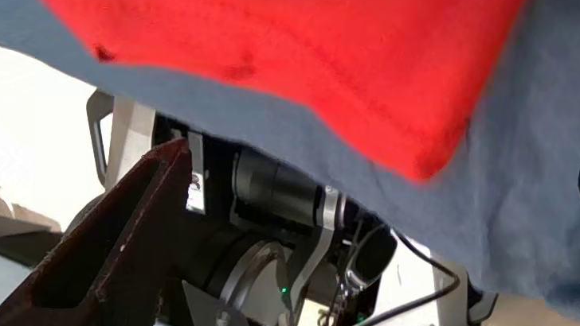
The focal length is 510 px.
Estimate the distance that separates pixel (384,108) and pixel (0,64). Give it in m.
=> Roughly 1.271 metres
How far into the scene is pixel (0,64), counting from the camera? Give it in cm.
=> Roughly 120.1 centimetres
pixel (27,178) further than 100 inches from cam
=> No
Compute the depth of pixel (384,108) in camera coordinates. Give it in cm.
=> Roughly 12.9 centimetres
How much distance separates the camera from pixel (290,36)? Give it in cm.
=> Roughly 13.3 centimetres
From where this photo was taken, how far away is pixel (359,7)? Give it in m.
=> Roughly 0.119 metres
